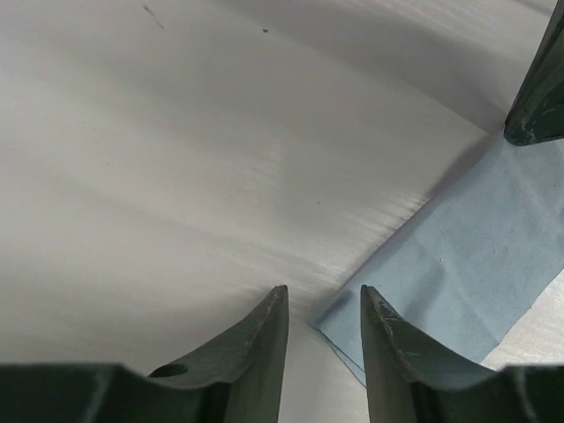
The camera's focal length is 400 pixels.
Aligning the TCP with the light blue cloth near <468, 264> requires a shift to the right.
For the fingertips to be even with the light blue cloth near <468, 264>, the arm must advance 24 millimeters.
